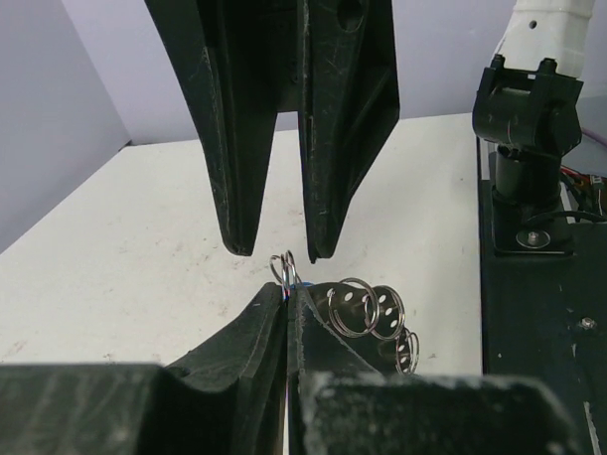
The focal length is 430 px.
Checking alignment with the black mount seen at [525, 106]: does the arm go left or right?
right

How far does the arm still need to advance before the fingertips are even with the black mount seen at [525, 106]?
254 mm

